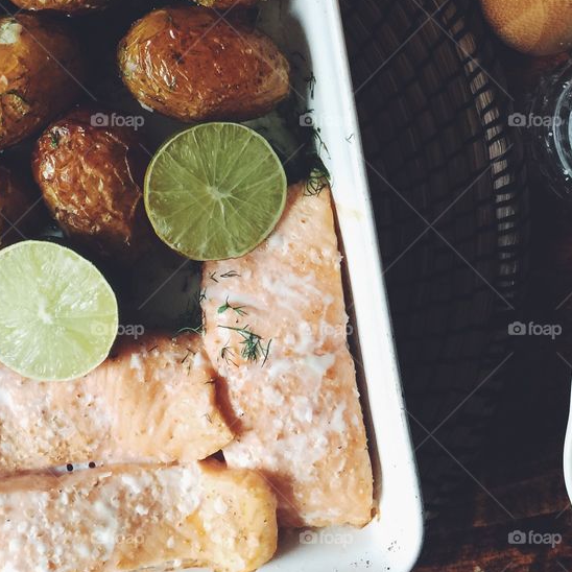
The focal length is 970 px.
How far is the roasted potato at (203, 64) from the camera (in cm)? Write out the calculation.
Edge pixels: (117, 64), (288, 64)
Actual size ≈ 5.8 cm
Size in pixels = 288 - 117 = 171 px
Depth = focal length * actual size / size in pixels = 970 * 5.8 / 171 = 32.9 cm
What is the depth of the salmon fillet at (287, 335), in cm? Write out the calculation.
Edge pixels: (291, 186), (341, 526)
Actual size ≈ 12.2 cm
Size in pixels = sqrt((341 - 291)^2 + (526 - 186)^2) = 344 px
Depth = focal length * actual size / size in pixels = 970 * 12.2 / 344 = 34.4 cm
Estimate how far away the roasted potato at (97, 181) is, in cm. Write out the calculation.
Edge pixels: (89, 110), (91, 249)
Actual size ≈ 4.8 cm
Size in pixels = sqrt((91 - 89)^2 + (249 - 110)^2) = 139 px
Depth = focal length * actual size / size in pixels = 970 * 4.8 / 139 = 33.5 cm
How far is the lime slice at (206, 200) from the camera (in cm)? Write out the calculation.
Edge pixels: (143, 191), (287, 191)
Actual size ≈ 5.0 cm
Size in pixels = 287 - 143 = 144 px
Depth = focal length * actual size / size in pixels = 970 * 5.0 / 144 = 33.7 cm
